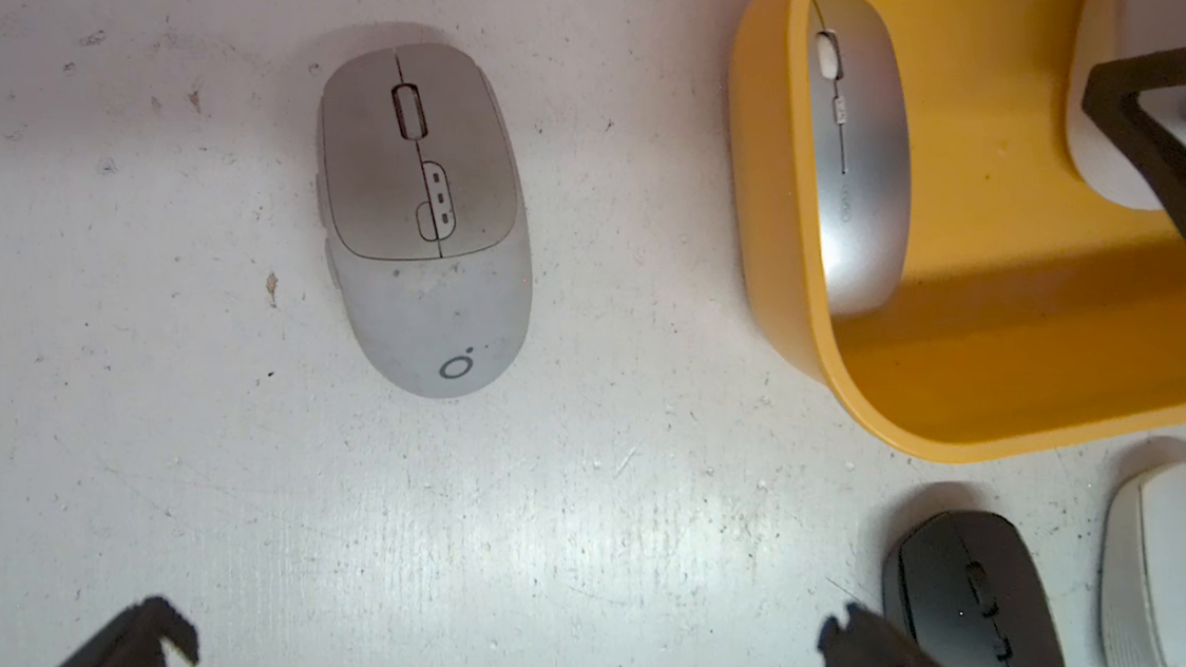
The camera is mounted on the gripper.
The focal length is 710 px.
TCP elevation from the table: 15.5 centimeters.
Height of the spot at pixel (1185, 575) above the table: 2.0 centimeters.
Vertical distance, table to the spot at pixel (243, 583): 0.0 centimeters.
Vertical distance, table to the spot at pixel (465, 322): 3.1 centimeters.
